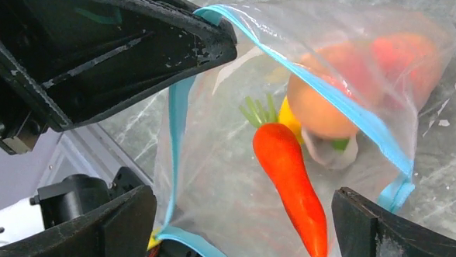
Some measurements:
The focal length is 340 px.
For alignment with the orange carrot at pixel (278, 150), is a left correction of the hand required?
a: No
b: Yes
a: No
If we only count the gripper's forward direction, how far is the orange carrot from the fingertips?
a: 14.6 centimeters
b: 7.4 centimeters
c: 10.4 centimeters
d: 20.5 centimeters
c: 10.4 centimeters
